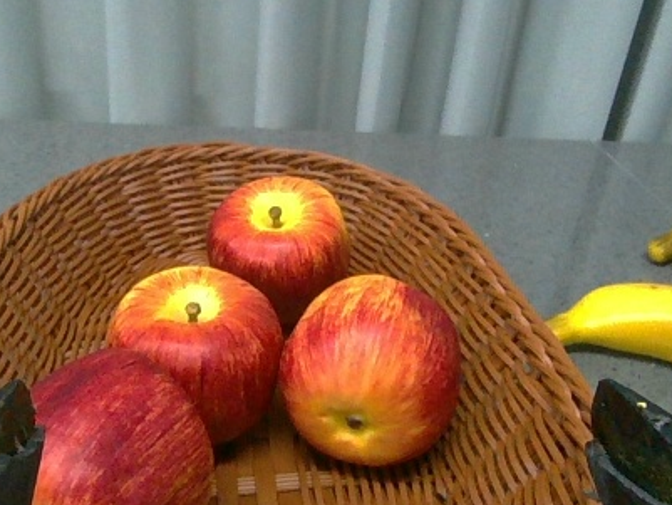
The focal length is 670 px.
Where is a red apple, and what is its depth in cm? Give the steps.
Position in the image: (198, 319)
Edge pixels: (145, 279), (270, 400)
Apparent size = √((270 - 145)² + (400 - 279)²) = 174 px
Actual size ≈ 6.8 cm
Distance = focal length · actual size / apparent size = 670 · 6.8 / 174 = 26.2 cm
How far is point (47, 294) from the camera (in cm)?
33.1
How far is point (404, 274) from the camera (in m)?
0.345
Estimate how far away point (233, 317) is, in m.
0.252
